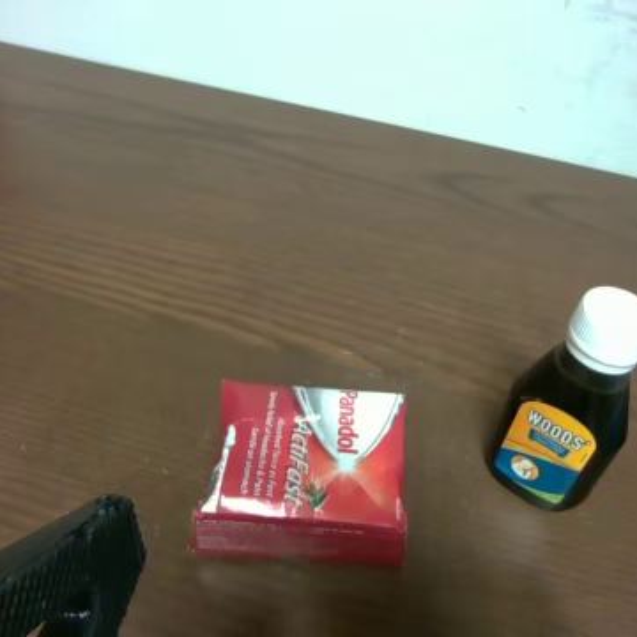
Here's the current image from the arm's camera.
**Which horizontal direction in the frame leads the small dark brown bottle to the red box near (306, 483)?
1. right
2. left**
2. left

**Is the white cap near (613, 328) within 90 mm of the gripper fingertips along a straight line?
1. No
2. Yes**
1. No

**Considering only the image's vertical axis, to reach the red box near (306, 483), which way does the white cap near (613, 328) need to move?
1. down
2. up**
1. down

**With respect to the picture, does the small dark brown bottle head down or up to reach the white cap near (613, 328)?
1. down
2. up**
2. up

